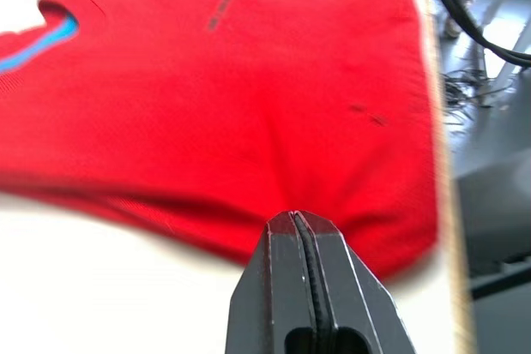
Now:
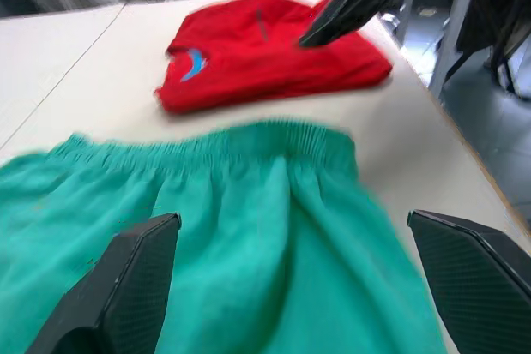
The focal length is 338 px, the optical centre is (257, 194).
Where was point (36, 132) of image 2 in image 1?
out of view
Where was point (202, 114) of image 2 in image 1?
out of view
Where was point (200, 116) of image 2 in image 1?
out of view
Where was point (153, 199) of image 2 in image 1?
out of view
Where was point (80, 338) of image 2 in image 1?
on the gripper
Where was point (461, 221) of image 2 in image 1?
on the gripper
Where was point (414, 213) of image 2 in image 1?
on the gripper
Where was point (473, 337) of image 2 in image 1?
on the gripper
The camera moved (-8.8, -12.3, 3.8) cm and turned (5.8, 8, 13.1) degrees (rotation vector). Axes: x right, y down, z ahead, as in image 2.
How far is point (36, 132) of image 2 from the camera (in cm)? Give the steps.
In image 1: out of view, so can't triangulate
Estimated depth ≈ 35.6 cm
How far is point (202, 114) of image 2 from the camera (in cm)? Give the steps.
In image 1: out of view, so can't triangulate
Estimated depth ≈ 32.1 cm
